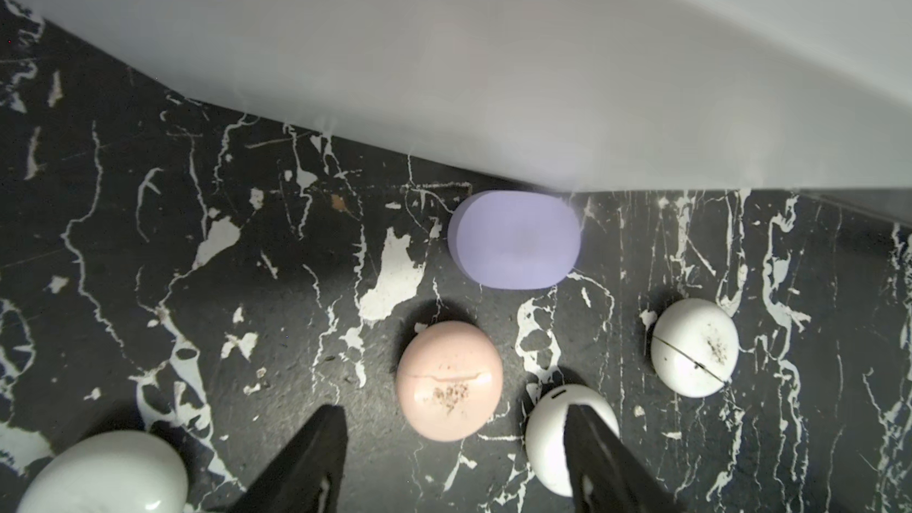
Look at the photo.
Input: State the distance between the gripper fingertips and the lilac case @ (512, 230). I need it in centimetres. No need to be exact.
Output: 8 cm
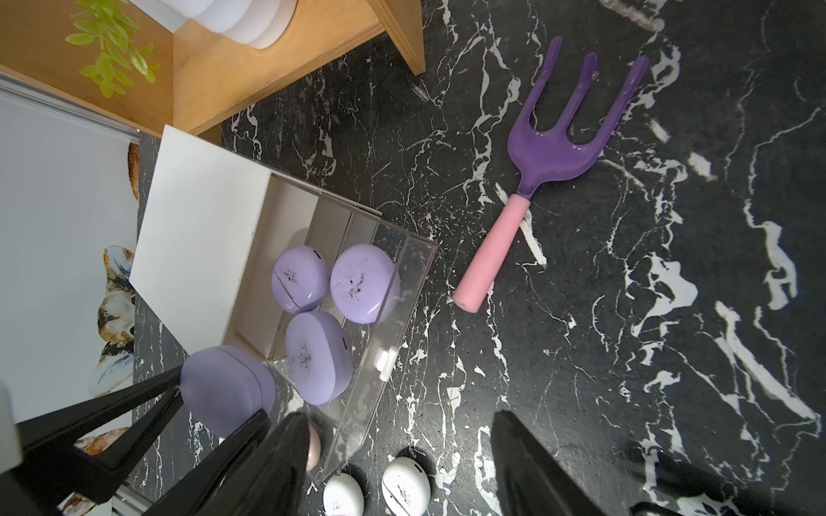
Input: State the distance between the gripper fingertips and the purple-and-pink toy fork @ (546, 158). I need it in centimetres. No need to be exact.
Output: 23 cm
